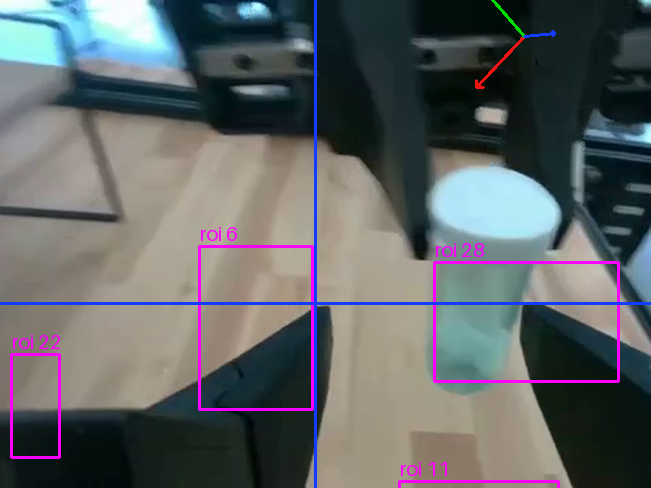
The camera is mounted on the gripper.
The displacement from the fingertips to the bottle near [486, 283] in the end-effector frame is 1.1 cm to the right, 1.7 cm up and 1.3 cm back.
